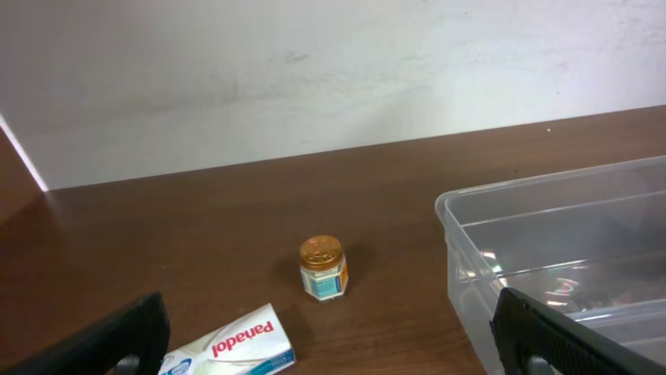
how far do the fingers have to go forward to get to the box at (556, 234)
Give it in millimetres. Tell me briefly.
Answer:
Something like 177 millimetres.
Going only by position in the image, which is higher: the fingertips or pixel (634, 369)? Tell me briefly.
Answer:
In the image, the fingertips appear higher than pixel (634, 369).
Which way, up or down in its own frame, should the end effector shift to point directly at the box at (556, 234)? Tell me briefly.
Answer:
Move down.
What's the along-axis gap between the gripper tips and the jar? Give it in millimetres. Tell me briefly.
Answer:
Roughly 171 millimetres.
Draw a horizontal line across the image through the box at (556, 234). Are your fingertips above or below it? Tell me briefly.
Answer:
In the image, the fingertips are below the box at (556, 234).
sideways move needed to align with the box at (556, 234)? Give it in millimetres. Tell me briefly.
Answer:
It comes to 197 millimetres to the right.
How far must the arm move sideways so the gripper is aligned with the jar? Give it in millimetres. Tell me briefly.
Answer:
Close to 7 millimetres to the left.
